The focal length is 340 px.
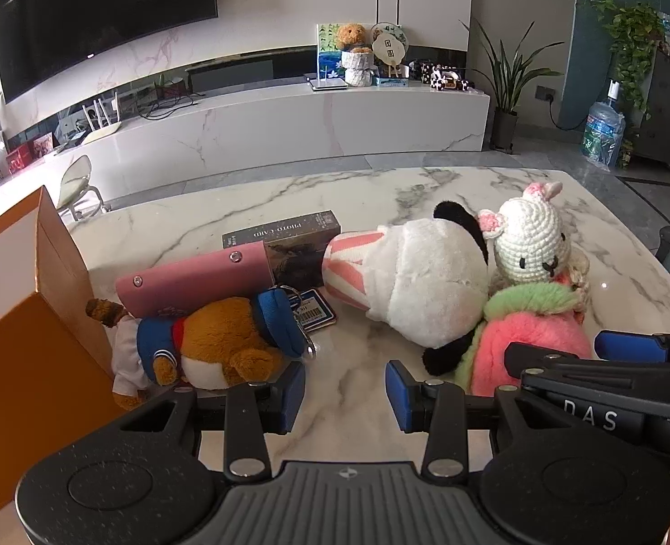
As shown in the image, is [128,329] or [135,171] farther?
[135,171]

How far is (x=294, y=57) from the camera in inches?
53.07

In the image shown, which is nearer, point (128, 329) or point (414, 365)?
point (128, 329)

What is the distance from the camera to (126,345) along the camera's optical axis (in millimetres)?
174

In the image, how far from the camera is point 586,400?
88 mm

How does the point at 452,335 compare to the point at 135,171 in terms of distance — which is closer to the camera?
the point at 452,335

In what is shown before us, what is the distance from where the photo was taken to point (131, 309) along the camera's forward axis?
0.611 feet

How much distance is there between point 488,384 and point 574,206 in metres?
0.37

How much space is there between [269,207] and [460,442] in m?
0.35

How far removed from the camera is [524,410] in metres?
0.08

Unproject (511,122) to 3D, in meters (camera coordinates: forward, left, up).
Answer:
(1.429, -0.885, 0.777)

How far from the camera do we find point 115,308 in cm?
18.6

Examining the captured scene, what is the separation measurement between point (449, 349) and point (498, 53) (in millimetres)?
1872

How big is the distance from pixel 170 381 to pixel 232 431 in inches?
4.42

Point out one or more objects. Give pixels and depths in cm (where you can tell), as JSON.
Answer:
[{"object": "blue sailor outfit", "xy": [154, 339], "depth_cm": 17.4}, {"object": "dark photo card box", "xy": [296, 246], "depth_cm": 24.6}, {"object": "pink snap-button pouch", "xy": [196, 280], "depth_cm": 19.0}, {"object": "orange cardboard box", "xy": [33, 348]}]

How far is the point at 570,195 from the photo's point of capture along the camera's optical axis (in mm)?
408

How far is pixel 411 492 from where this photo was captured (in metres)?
0.05

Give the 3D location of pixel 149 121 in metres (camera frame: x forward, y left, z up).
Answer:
(1.173, 0.785, 0.646)
